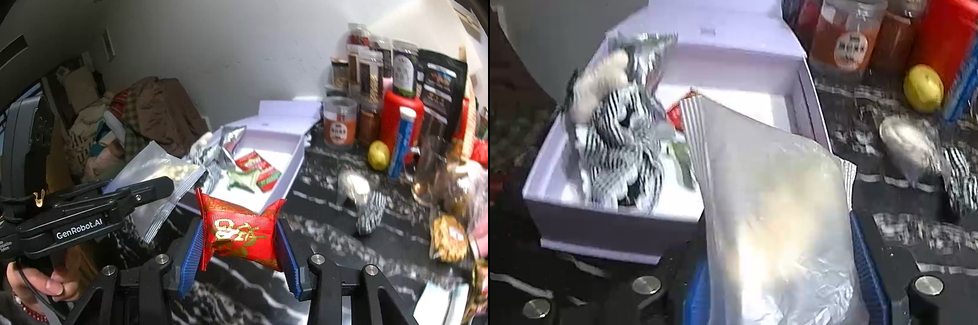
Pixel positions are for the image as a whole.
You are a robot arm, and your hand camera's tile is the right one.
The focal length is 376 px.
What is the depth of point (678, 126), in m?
0.357
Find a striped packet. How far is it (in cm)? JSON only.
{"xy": [960, 186], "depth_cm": 34.1}
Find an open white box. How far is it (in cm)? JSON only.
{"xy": [613, 221], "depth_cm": 21.8}
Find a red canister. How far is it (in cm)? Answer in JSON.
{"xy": [950, 32], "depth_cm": 45.1}
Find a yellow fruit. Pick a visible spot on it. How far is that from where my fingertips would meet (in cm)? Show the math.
Where the fingertips would meet: at (783, 214), depth ~ 13.1 cm
Yellow fruit: at (923, 87), depth ~ 45.1 cm
Forward = object depth - fingertip depth = 45.1 - 13.1 = 32.0 cm
Right of the fingertips ~ 17.6 cm
Down from the fingertips ~ -7.3 cm
Straight-line distance = sqrt(forward**2 + right**2 + down**2) = sqrt(32.0**2 + 17.6**2 + (-7.3)**2) = 37.2 cm
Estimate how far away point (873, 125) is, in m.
0.436
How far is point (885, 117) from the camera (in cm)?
45.6
